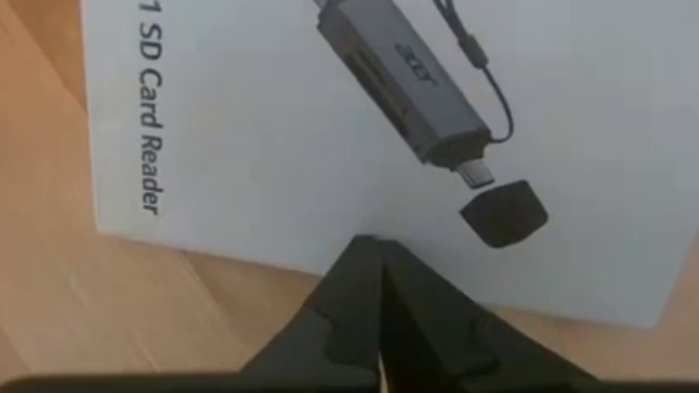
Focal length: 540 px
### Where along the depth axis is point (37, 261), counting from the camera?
117 millimetres

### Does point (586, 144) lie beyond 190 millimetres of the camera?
No

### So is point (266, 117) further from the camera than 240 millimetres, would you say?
No

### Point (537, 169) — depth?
100 millimetres

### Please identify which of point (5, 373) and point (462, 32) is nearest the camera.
Point (462, 32)

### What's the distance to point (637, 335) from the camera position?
114 millimetres

